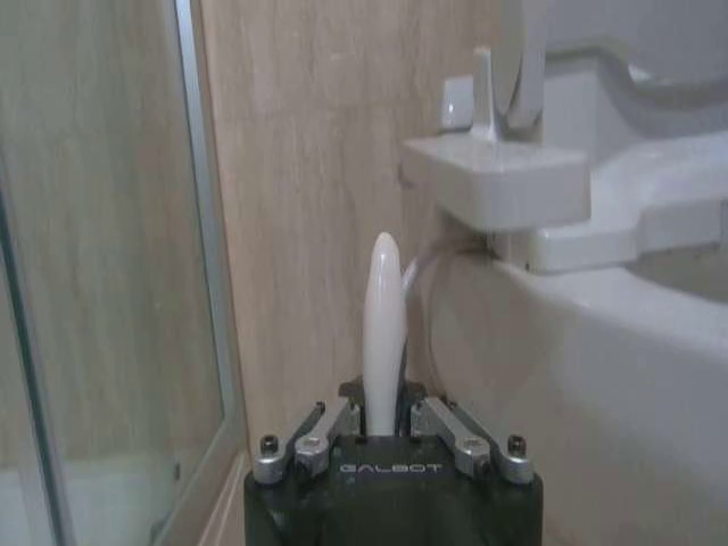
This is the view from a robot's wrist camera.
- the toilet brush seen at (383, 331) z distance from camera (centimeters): 18.4
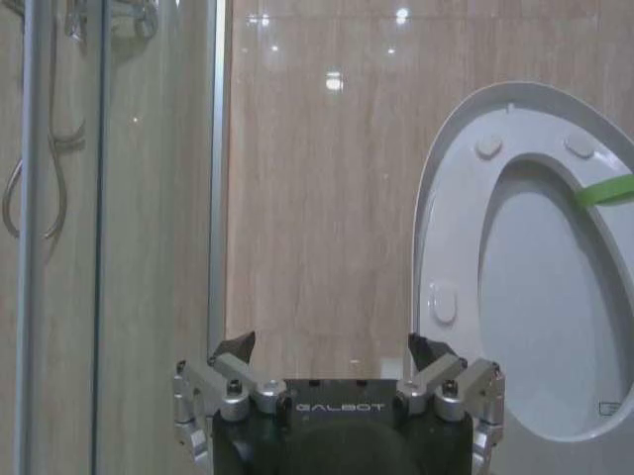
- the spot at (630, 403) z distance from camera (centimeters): 38.4
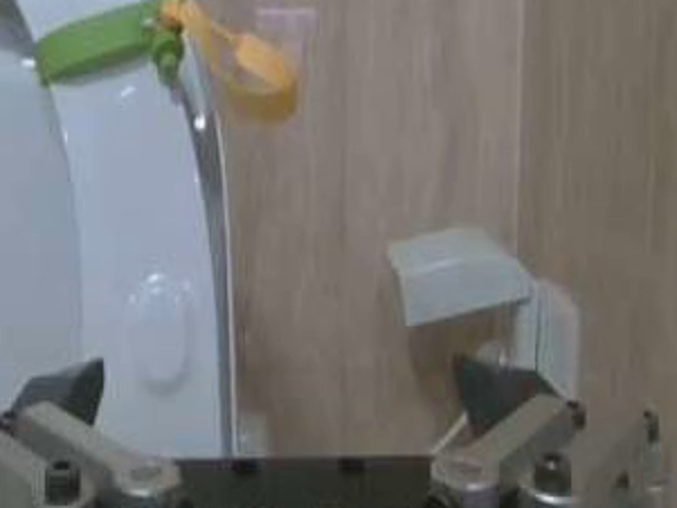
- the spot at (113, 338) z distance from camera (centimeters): 40.4
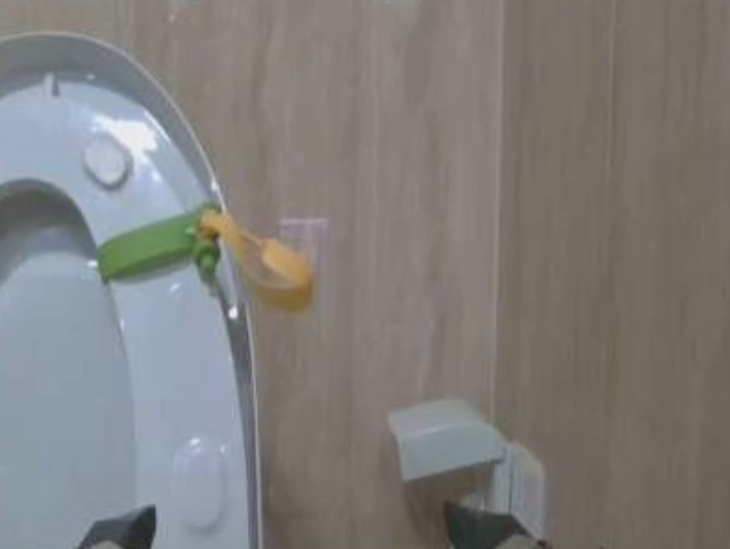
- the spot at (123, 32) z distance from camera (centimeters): 71.5
